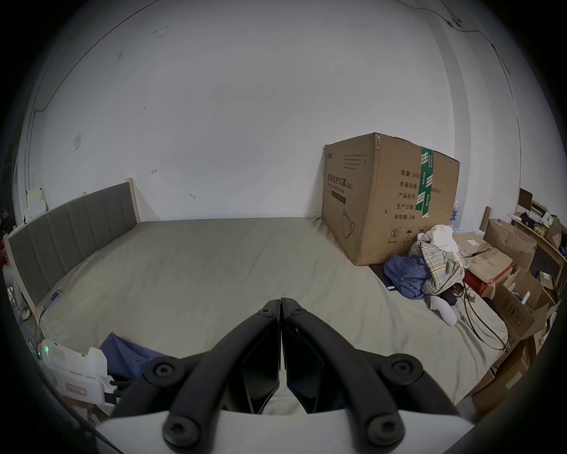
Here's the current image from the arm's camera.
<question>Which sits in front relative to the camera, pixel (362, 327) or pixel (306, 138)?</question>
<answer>Pixel (362, 327)</answer>
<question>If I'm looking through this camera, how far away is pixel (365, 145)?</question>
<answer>Around 20.2 in</answer>
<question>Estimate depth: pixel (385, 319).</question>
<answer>Around 14.3 in</answer>
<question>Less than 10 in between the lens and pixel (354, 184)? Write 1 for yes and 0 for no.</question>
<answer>0</answer>
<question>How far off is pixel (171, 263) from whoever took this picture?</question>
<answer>Around 23.3 in</answer>
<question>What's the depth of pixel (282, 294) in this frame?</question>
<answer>Around 19.0 in</answer>
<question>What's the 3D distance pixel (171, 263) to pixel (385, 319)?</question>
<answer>Around 31.0 in</answer>
